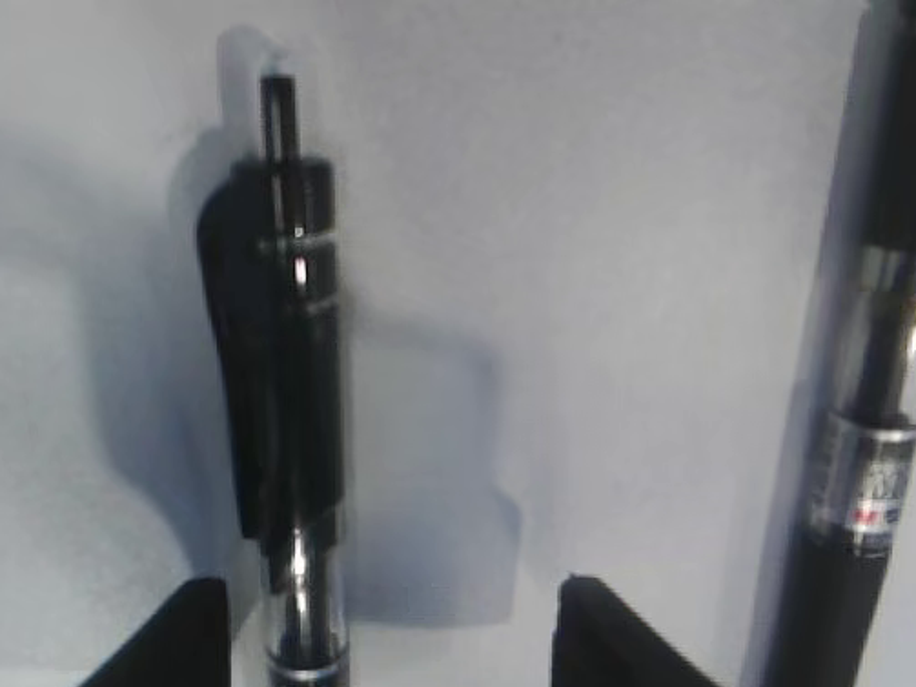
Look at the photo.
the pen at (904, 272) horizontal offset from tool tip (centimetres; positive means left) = -6.5
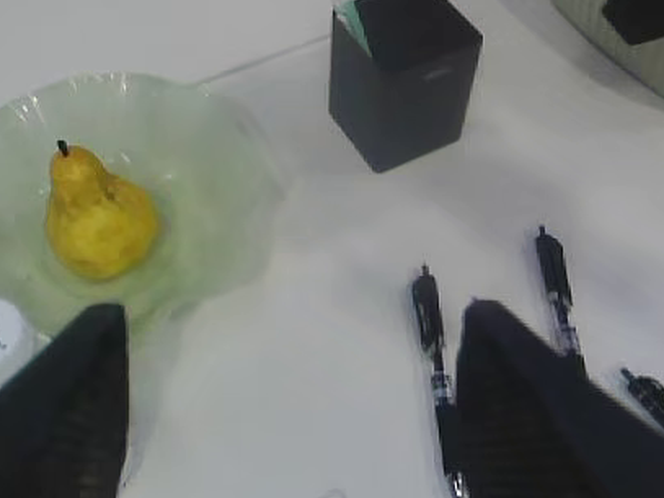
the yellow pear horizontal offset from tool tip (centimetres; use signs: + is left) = 10.9
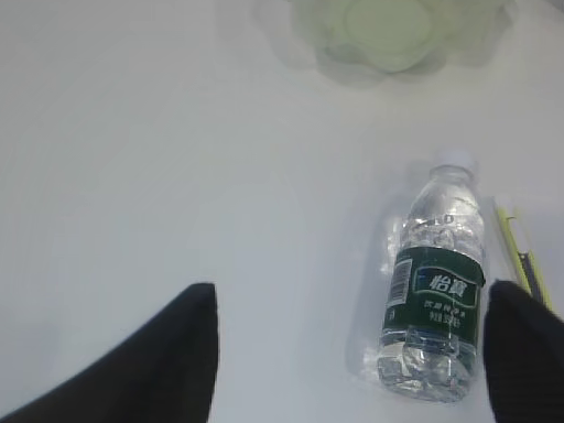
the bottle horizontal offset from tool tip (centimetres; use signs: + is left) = -5.2
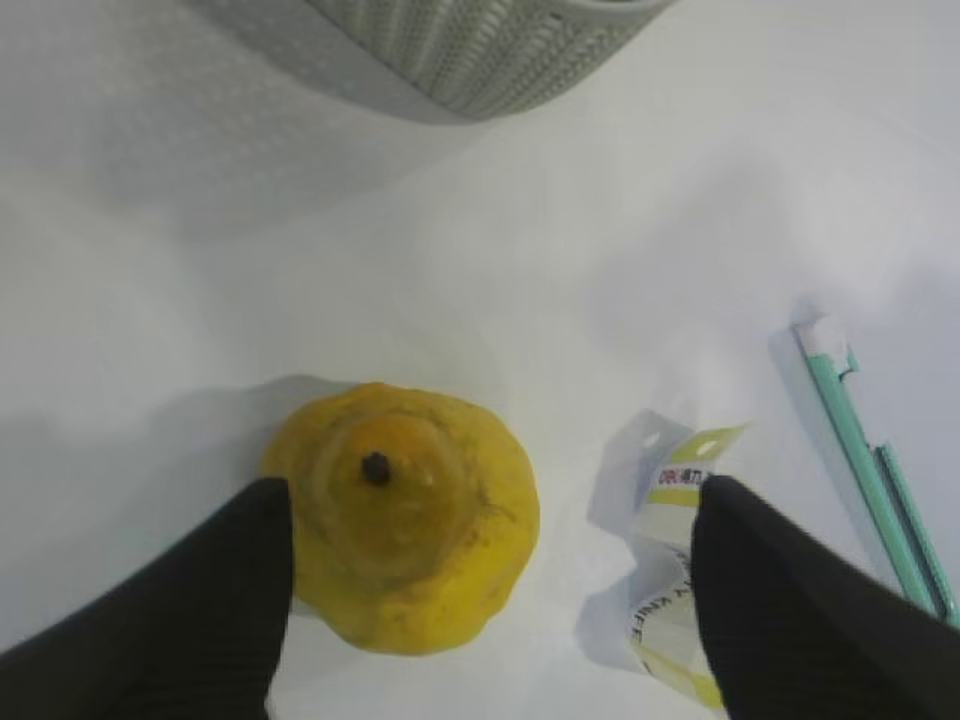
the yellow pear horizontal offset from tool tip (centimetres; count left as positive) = 1.6
